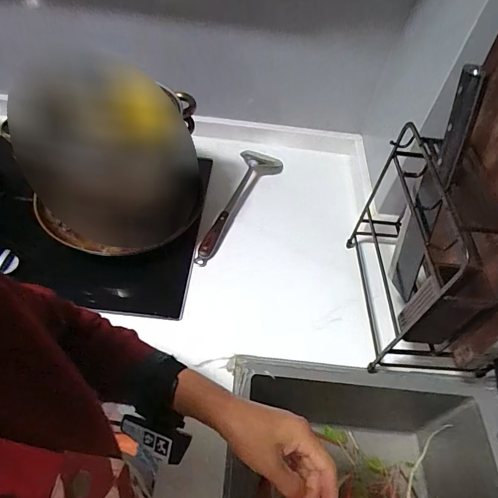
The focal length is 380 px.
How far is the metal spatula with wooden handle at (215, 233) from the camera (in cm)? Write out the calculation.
Edges: (277, 158), (194, 261)
True span: about 28.5 cm
Span in the image = sqrt((277 - 194)^2 + (261 - 158)^2) = 132 px
Depth = focal length * true span / span in the image = 380 * 28.5 / 132 = 82.0 cm
